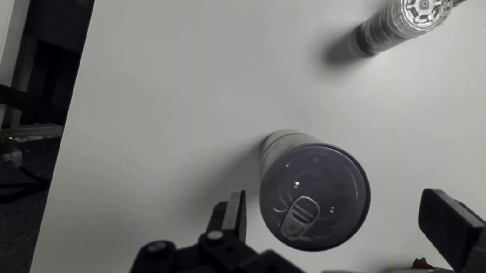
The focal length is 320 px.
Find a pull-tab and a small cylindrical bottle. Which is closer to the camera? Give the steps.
Pull-tab: pixel (304, 210), depth ≈ 21.4 cm
Small cylindrical bottle: pixel (409, 16), depth ≈ 27.8 cm
Comparison: 21.4 < 27.8
Closer to the camera: pull-tab
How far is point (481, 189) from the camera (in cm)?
43.6
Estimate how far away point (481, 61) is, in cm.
40.8
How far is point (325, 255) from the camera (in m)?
0.44
